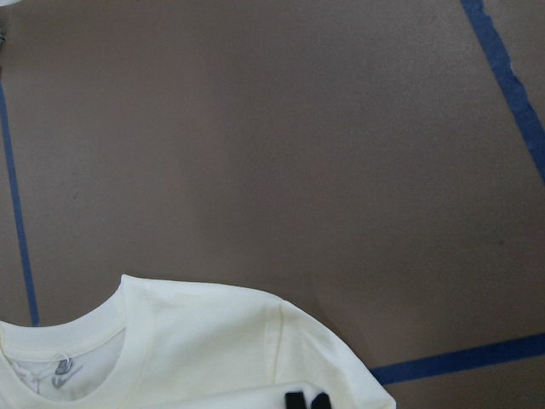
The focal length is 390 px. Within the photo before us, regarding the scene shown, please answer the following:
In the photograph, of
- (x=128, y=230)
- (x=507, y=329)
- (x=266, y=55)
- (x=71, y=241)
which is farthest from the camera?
(x=71, y=241)

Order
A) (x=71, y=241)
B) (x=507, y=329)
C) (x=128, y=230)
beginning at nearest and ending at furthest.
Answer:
1. (x=507, y=329)
2. (x=128, y=230)
3. (x=71, y=241)

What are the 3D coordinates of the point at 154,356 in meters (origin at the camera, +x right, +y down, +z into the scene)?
(-0.087, 0.112, 0.287)

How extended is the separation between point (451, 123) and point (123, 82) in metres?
0.26

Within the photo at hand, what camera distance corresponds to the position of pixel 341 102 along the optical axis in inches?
9.88

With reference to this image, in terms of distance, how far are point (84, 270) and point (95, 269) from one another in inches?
0.49

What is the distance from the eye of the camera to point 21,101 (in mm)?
383

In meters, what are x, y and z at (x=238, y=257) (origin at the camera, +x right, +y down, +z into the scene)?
(-0.024, 0.037, 0.270)

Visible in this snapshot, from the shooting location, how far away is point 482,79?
218mm

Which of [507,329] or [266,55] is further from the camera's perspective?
[266,55]

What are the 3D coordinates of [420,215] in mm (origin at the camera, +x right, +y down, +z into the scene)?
(84, 7, 225)

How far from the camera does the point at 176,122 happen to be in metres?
0.30

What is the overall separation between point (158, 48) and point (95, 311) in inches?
8.55

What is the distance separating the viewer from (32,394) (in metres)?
0.33

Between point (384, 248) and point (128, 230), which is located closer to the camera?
point (384, 248)

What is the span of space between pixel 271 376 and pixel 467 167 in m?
0.17

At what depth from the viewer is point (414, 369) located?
0.717 feet

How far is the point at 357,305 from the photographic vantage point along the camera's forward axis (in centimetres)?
23.5

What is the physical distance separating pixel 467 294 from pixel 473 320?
14mm

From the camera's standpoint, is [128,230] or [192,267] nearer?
[192,267]

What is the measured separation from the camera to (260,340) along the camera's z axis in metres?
0.26

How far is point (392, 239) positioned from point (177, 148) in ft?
0.56

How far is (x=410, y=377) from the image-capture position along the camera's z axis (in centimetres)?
21.9
